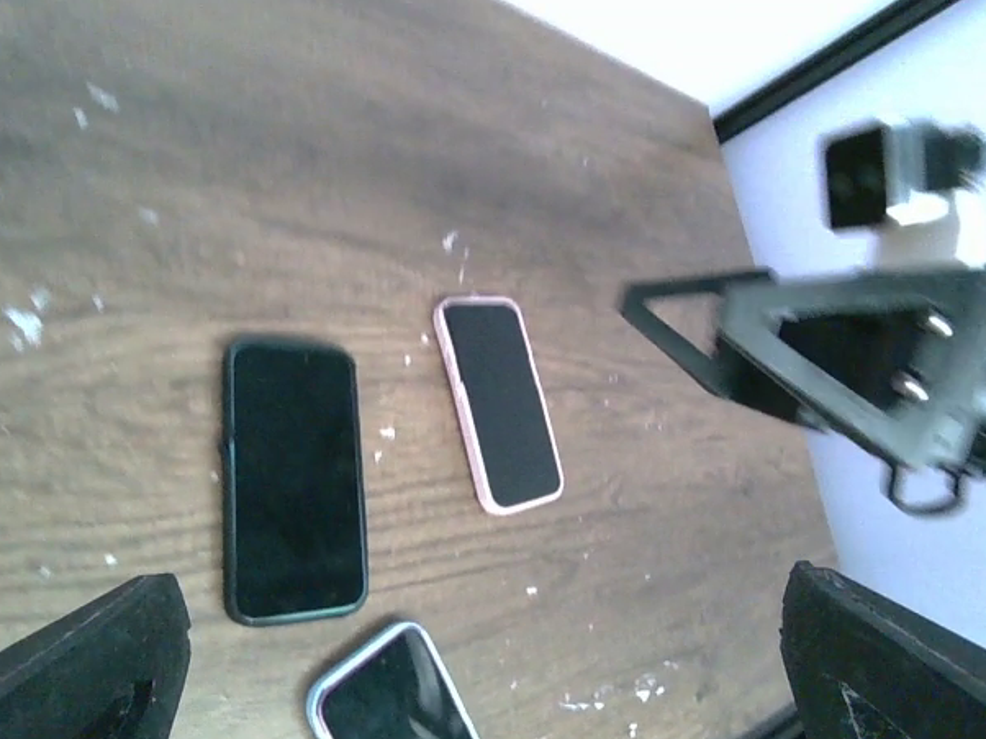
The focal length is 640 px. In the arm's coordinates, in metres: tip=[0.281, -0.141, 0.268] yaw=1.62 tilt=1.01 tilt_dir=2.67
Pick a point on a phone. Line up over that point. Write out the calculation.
Phone: at (293, 533)
Spot straight below the gripper: (124, 633)
Error right in the image ≈ 0.070 m
Error up in the image ≈ 0.050 m
Image right, in the arm's axes = (cos(yaw), sin(yaw)) = (cos(1.62), sin(1.62)) = (-0.049, 0.999)
Image up, in the arm's axes = (-sin(yaw), cos(yaw)) = (-0.999, -0.049)
Move = error right × image right + error up × image up = 0.070 × (-0.049, 0.999) + 0.050 × (-0.999, -0.049) = (-0.053, 0.067) m
Target = tip + move = (0.281, -0.141) + (-0.053, 0.067) = (0.228, -0.074) m
Length of the move = √((-0.053)² + 0.067²) = 0.085 m
Lined up before the move (within 0.02 m)? 0.085 ≥ 0.02, so no
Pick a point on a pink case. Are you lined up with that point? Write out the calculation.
Pink case: at (475, 300)
Spot straight below the gripper: (124, 633)
Error right in the image ≈ 0.188 m
Error up in the image ≈ 0.226 m
Image right, in the arm's axes = (cos(yaw), sin(yaw)) = (cos(1.62), sin(1.62)) = (-0.049, 0.999)
Image up, in the arm's axes = (-sin(yaw), cos(yaw)) = (-0.999, -0.049)
Move = error right × image right + error up × image up = 0.188 × (-0.049, 0.999) + 0.226 × (-0.999, -0.049) = (-0.235, 0.177) m
Target = tip + move = (0.281, -0.141) + (-0.235, 0.177) = (0.046, 0.036) m
Length of the move = √((-0.235)² + 0.177²) = 0.294 m
Lined up (within 0.02 m)? 0.294 ≥ 0.02, so no
